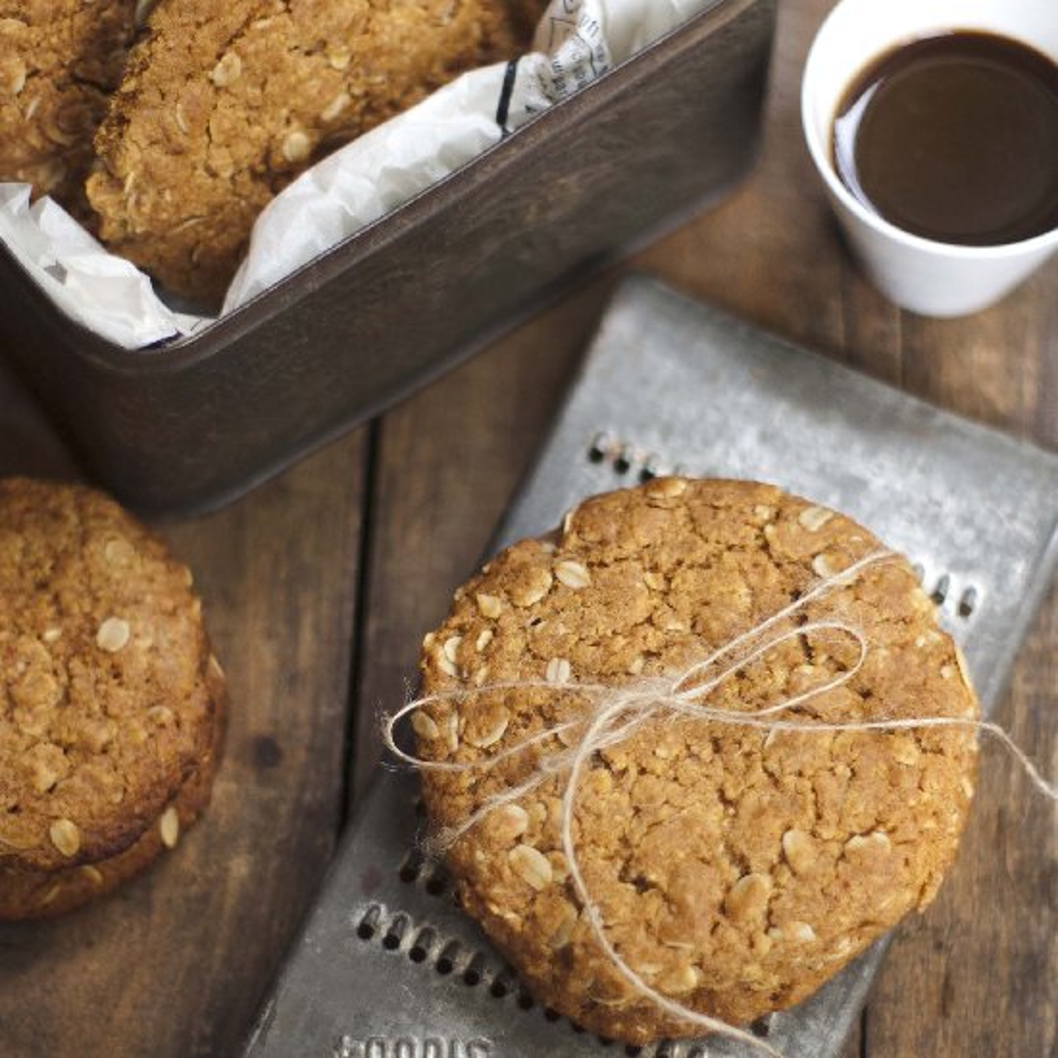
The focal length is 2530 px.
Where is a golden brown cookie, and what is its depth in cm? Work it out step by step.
Pixel: (697, 791)
Opposite edges: (643, 1041), (747, 483)
Span in the image = √((747 − 643)² + (1041 − 483)²) = 568 px
Actual span ≈ 8.7 cm
Distance = focal length × actual span / span in the image = 2530 × 8.7 / 568 = 38.8 cm
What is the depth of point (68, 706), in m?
0.422
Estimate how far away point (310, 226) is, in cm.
40.7
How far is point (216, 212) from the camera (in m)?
0.413
